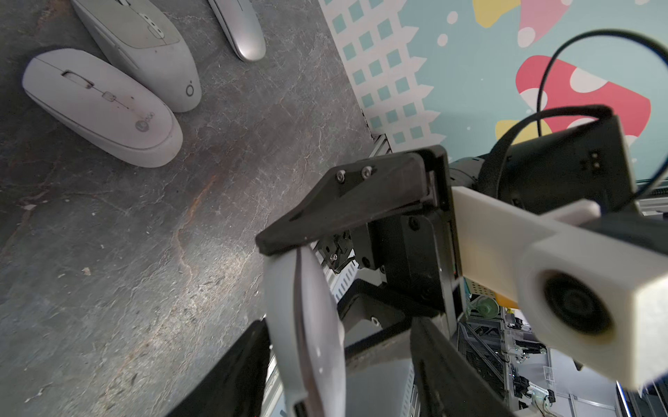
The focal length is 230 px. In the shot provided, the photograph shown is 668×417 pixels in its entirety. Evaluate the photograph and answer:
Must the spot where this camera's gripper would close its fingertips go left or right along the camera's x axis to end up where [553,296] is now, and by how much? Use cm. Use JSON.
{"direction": "right", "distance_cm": 7.3}

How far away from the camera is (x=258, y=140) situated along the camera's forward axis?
322 mm

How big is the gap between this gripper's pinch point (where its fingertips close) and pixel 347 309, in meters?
0.06

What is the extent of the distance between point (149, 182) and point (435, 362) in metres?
0.26

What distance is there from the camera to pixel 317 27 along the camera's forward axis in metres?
0.47

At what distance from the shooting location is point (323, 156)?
1.413ft

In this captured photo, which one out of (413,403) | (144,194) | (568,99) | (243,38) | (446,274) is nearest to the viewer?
(446,274)

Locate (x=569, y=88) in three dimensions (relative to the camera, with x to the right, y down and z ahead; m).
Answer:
(0.433, -0.199, 0.436)

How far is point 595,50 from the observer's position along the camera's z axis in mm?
397

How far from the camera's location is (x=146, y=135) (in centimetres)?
19.8

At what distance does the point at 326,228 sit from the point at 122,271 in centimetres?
20.6

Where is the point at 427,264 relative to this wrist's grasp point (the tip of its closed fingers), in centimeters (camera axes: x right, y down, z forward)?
(5.1, -1.7, 3.8)

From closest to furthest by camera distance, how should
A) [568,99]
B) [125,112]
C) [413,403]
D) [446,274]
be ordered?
[446,274] < [125,112] < [568,99] < [413,403]

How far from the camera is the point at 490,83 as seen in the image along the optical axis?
487mm

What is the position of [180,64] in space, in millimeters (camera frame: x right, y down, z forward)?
(-149, -122, 221)

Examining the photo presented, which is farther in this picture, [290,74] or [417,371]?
[290,74]

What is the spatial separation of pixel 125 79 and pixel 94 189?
0.292ft

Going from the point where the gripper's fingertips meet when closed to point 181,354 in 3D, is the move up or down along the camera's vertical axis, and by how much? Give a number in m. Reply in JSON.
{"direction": "down", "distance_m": 0.086}

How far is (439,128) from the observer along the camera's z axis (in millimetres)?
583

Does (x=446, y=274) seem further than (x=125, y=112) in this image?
No

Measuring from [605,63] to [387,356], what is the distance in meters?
0.60

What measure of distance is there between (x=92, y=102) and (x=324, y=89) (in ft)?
1.15

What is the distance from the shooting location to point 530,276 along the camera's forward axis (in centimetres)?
8.2

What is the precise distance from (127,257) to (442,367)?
24.9 cm

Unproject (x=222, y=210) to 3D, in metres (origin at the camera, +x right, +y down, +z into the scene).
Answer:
(-0.133, 0.009, 0.270)

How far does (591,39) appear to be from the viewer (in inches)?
15.44

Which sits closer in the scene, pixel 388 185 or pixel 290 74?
pixel 388 185
